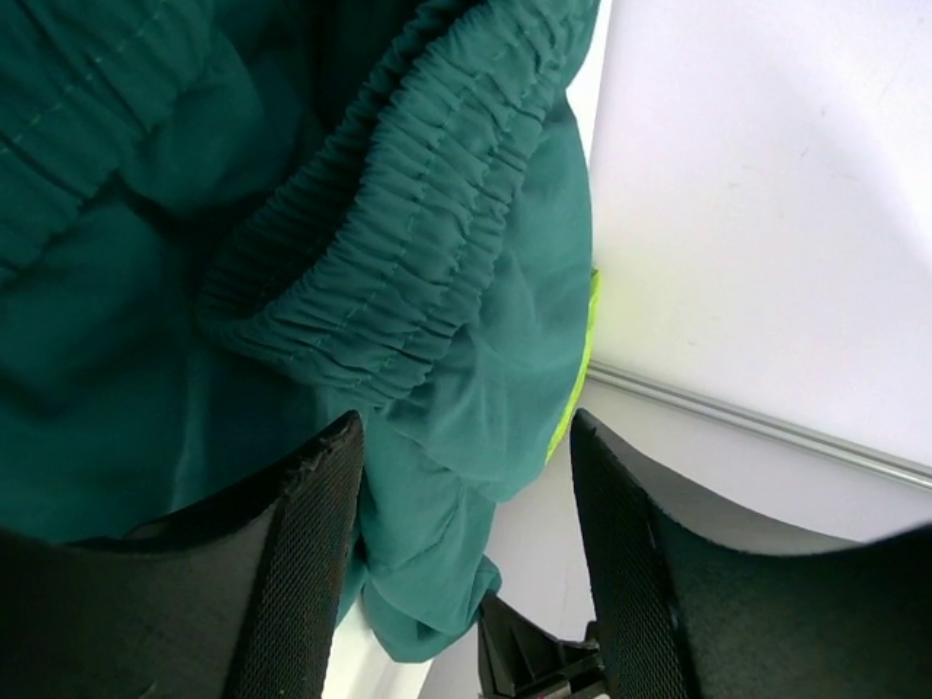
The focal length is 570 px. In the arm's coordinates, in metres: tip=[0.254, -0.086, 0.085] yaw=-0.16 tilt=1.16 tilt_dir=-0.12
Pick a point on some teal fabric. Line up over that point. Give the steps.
Teal fabric: pixel (286, 217)
Spot straight below the gripper: (416, 404)
Gap right in the picture ~ 0.008 m (measured in the arm's xy plane; from this camera angle, the point appears left of the landing spot)
Gap up in the picture ~ 0.047 m
Picture right, in the arm's axes = (cos(yaw), sin(yaw)) = (cos(-0.16), sin(-0.16)) = (0.987, -0.159)
Picture up, in the arm's axes = (-sin(yaw), cos(yaw)) = (0.159, 0.987)
Move = gap right * picture right + gap up * picture up = 0.008 * (0.987, -0.159) + 0.047 * (0.159, 0.987) = (0.015, 0.045) m
Target = tip + move = (0.254, -0.086) + (0.015, 0.045) = (0.269, -0.041) m
Distance to move = sqrt(0.015**2 + 0.045**2) = 0.047 m
Lined up to begin with (within 0.02 m)? 0.047 >= 0.02, so no
